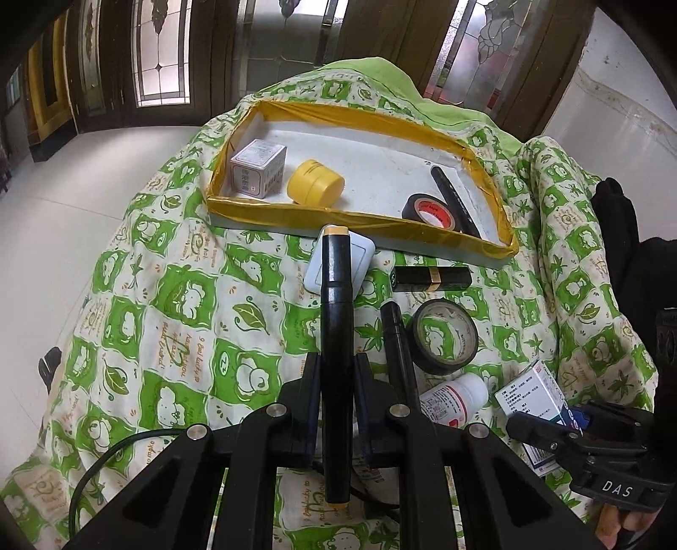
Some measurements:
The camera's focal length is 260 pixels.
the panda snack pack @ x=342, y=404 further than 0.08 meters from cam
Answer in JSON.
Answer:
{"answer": null}
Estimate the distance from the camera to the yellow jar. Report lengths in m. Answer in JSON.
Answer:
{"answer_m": 0.186}
